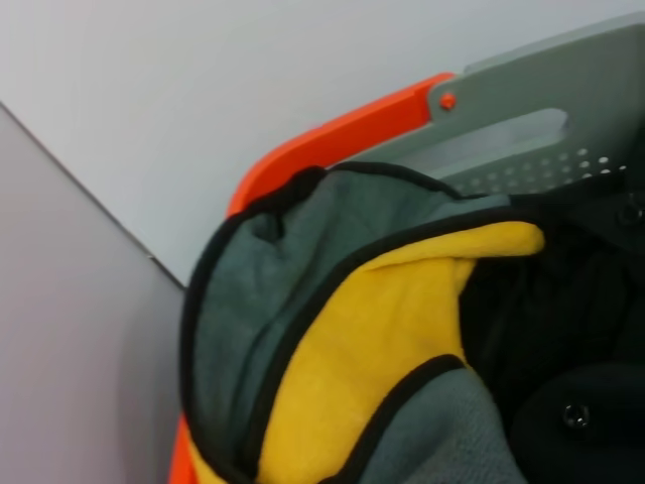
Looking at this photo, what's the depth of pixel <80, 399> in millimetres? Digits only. 291
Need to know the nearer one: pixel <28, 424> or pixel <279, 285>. pixel <28, 424>
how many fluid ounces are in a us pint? 16 fluid ounces
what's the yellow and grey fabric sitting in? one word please basket
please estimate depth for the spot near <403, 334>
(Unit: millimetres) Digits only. 298
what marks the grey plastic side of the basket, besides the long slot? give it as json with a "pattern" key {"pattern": "small round holes"}
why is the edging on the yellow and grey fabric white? it isn't, the edging is black
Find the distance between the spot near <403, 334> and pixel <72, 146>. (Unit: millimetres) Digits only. 214
